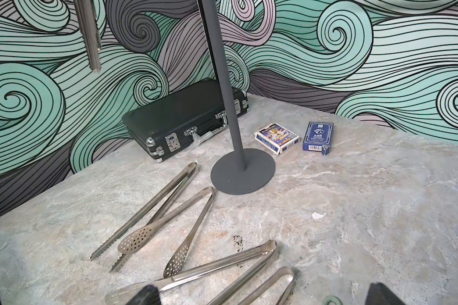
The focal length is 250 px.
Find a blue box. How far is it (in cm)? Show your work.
Position in the image: (319, 133)
Endpoints: (305, 135), (332, 139)
Size in the image = √((332 − 305)² + (139 − 135)²) = 27 px
Real size ≈ 6.3 cm
Depth = focal length × real size / size in the image = 250 × 6.3 / 27 = 58.3 cm
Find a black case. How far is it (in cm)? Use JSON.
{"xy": [162, 124], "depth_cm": 62.6}
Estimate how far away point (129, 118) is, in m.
0.675
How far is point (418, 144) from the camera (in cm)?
53.9
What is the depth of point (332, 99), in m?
0.685
